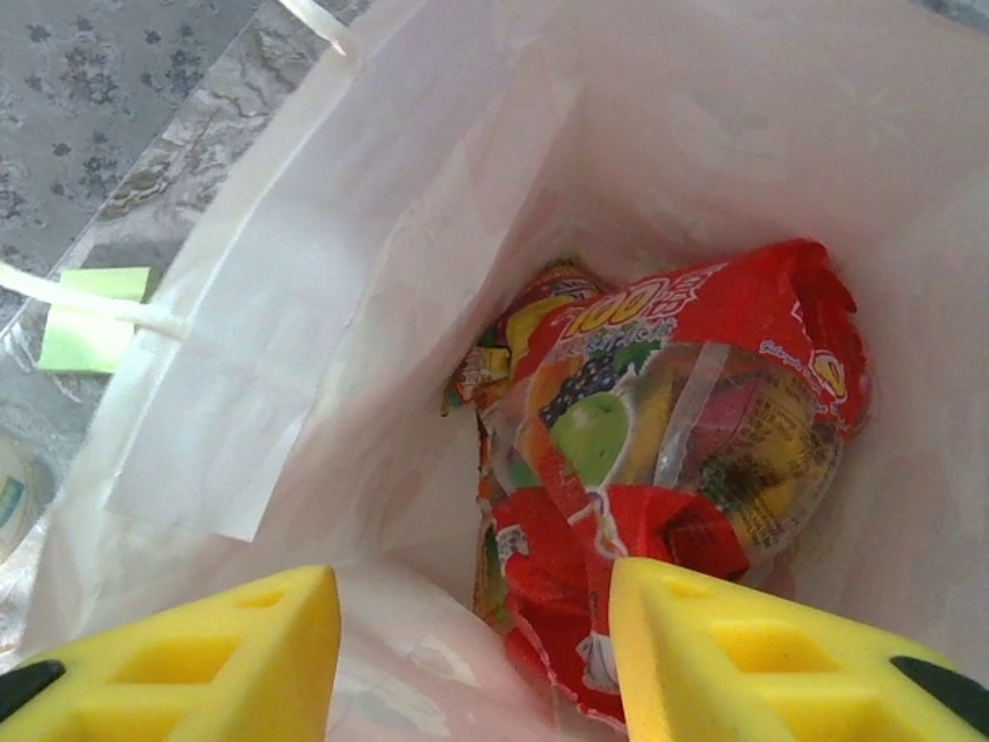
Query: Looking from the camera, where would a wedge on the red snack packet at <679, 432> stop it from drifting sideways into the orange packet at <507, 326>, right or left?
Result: Left
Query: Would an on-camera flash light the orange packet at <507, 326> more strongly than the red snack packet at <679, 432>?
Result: No
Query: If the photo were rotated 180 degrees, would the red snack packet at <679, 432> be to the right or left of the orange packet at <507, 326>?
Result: Left
